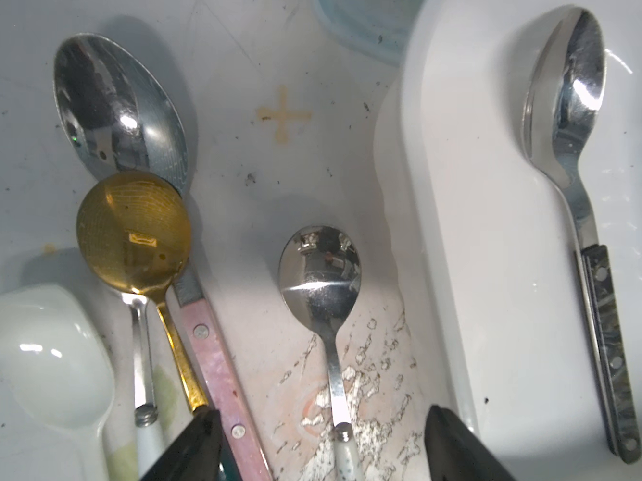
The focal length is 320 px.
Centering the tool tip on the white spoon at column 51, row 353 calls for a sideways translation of 4.2 inches to the left.
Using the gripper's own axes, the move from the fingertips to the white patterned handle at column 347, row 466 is 0.4 inches to the right, 3.1 inches down and 1.1 inches forward.
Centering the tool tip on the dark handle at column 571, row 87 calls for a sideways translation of 3.8 inches to the right.
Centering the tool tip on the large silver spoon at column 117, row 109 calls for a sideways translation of 2.9 inches to the left.
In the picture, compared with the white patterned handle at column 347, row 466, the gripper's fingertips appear higher.
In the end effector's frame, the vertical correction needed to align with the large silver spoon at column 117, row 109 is 2.8 inches up.
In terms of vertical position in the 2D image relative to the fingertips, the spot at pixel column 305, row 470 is further down.
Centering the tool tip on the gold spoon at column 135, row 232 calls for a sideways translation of 2.9 inches to the left.
